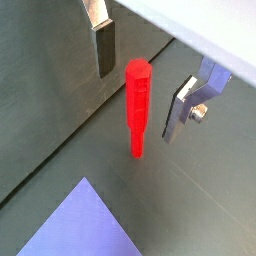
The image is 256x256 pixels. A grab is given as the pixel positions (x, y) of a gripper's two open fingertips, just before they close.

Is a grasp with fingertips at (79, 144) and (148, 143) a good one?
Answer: No

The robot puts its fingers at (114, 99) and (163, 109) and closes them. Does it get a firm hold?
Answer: Yes

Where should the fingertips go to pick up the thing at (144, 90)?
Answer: [[116, 102], [160, 103]]

